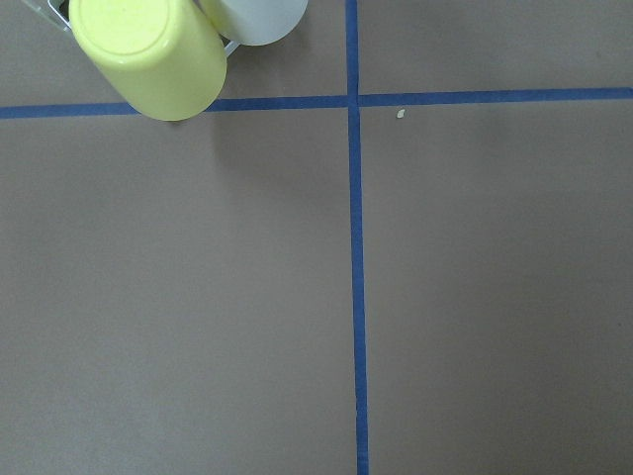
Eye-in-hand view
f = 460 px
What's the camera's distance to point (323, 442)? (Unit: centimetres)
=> 40.3 cm
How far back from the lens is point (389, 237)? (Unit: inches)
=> 15.5 in
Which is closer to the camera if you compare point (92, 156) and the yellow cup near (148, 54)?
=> the yellow cup near (148, 54)
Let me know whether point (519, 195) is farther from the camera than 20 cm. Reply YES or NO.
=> YES
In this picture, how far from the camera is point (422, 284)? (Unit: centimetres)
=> 39.6 cm
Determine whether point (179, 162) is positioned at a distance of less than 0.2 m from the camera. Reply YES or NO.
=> NO
